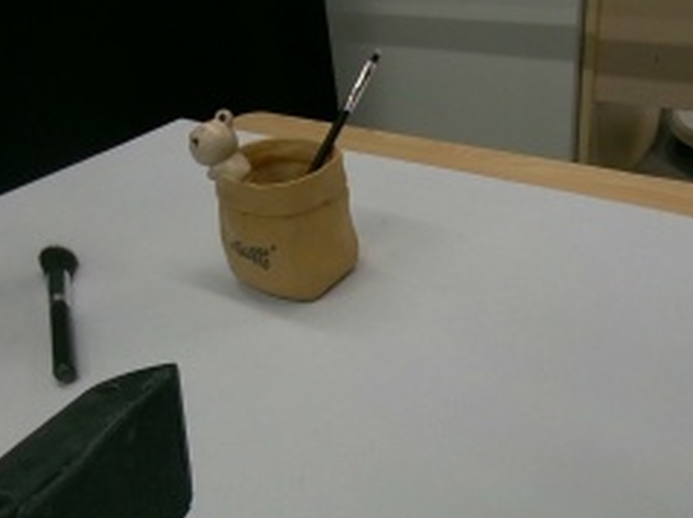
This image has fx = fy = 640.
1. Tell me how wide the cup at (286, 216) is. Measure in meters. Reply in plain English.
A gripper closing on the cup at (286, 216) needs an opening of about 0.073 m.
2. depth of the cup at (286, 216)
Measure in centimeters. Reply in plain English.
The cup at (286, 216) has a depth from the camera of 35.1 cm.
